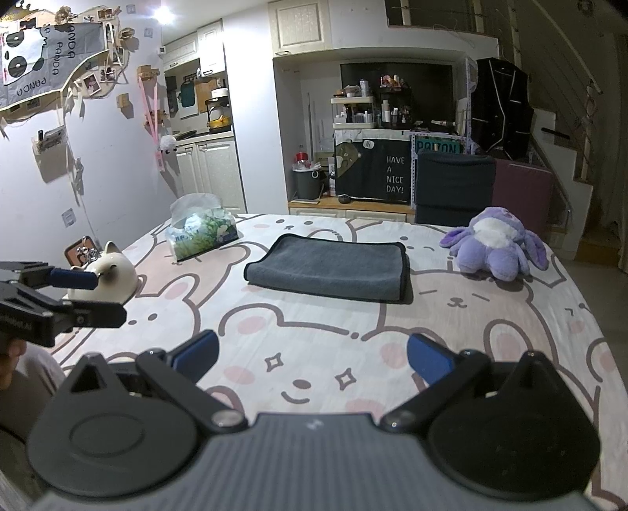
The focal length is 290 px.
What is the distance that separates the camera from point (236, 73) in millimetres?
1943

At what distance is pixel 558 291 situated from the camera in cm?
43.7

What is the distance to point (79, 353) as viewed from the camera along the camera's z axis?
0.39 metres

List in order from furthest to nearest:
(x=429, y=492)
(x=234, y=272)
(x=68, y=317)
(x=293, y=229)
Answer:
(x=293, y=229)
(x=234, y=272)
(x=68, y=317)
(x=429, y=492)

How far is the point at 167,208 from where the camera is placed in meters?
1.28

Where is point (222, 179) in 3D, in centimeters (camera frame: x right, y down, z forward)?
(-86.2, -81.5, 256.5)

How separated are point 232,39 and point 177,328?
7.839 ft

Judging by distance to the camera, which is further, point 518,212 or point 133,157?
point 518,212

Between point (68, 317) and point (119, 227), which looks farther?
point (119, 227)

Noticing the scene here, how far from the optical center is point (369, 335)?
1.370 feet

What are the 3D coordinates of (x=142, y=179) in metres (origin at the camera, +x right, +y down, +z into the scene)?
(-0.765, -0.390, 1.095)

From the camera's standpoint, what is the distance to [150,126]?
105.4 cm

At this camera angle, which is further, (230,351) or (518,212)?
(518,212)

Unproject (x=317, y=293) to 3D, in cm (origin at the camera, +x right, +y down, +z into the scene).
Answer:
(0.6, 4.7, 51.6)

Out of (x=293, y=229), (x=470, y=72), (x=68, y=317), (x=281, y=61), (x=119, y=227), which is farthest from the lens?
(x=281, y=61)

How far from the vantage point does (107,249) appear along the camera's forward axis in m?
0.51

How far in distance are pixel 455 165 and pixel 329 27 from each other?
4.631 feet

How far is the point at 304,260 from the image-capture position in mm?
595

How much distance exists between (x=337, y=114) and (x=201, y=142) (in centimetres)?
127.5

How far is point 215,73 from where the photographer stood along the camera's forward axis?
2035 millimetres

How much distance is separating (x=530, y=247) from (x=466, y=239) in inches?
6.14

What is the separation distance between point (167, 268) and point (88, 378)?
2.094 feet

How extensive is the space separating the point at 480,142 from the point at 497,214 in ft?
5.04
